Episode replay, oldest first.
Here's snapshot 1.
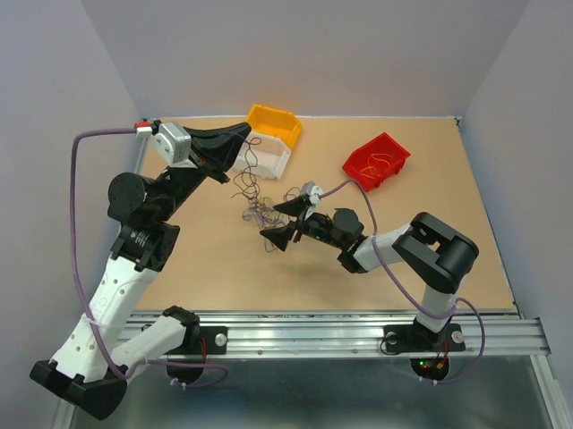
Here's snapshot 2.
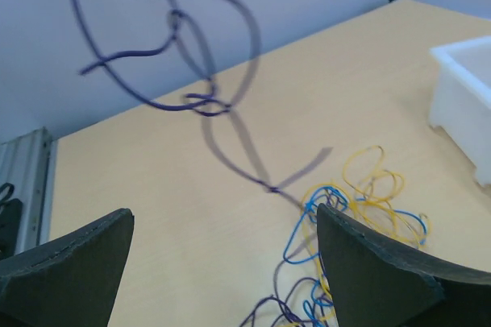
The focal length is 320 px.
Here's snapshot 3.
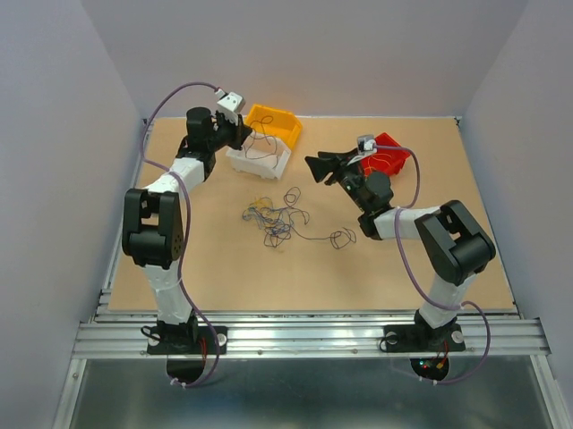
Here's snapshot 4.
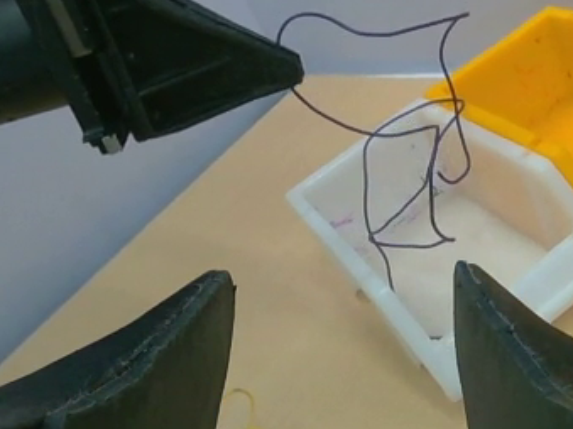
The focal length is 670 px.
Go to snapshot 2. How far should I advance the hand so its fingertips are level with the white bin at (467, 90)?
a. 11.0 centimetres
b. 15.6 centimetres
b.
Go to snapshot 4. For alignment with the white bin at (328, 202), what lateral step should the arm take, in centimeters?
left by 1.9 centimetres
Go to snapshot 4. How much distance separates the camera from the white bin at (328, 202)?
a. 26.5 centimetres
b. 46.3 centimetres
b.
